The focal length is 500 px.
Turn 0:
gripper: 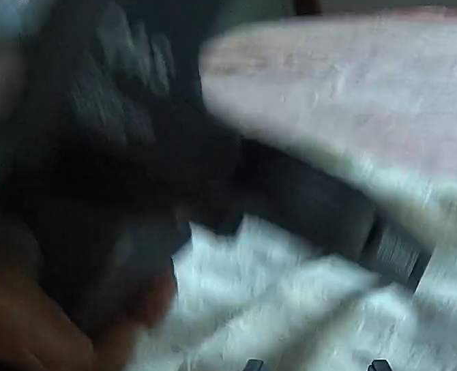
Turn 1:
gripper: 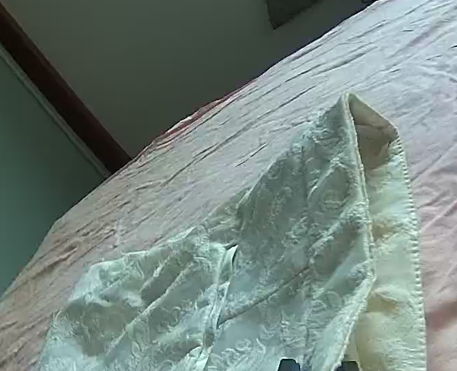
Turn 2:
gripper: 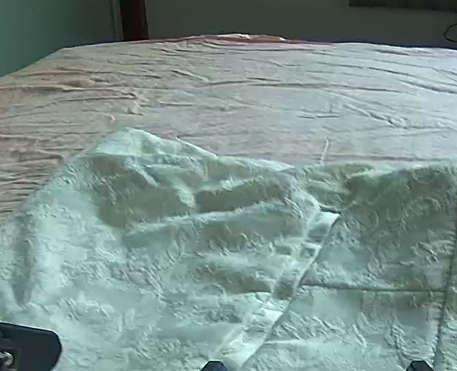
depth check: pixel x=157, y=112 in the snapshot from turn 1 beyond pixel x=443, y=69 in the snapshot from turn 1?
yes
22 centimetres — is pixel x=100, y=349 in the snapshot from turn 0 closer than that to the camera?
yes
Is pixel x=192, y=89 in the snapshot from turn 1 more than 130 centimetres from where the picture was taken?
yes
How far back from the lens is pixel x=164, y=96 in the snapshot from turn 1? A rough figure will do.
roughly 174 centimetres
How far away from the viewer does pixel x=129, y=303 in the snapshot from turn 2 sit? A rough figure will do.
roughly 24 centimetres
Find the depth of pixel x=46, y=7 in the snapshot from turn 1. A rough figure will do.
roughly 164 centimetres
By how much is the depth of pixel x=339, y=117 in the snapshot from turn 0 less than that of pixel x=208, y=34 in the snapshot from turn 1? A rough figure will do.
115 centimetres
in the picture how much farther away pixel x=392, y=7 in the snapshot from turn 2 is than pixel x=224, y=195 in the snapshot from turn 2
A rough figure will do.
roughly 110 centimetres
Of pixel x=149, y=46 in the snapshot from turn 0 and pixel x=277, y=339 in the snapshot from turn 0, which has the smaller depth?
pixel x=149, y=46 in the snapshot from turn 0
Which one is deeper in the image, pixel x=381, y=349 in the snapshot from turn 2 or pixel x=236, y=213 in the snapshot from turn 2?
pixel x=236, y=213 in the snapshot from turn 2
